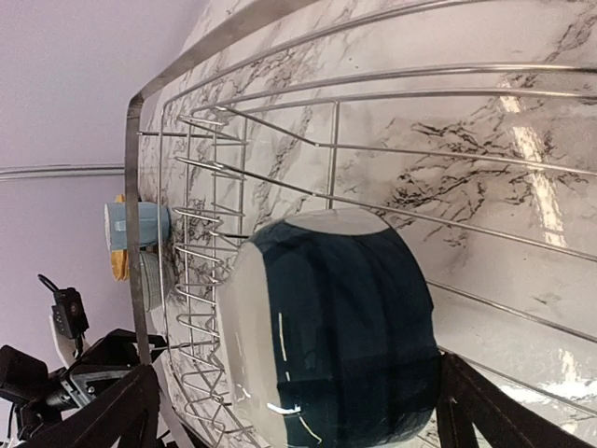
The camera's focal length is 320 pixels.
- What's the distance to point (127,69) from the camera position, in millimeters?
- approx. 508 millimeters
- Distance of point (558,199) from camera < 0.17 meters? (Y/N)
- Y
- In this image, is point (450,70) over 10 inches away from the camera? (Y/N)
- N
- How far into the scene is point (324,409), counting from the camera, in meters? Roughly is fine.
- approx. 0.08 meters
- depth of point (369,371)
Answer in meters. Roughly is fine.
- approx. 0.08 meters
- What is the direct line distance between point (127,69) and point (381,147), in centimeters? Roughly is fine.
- approx. 54 centimeters
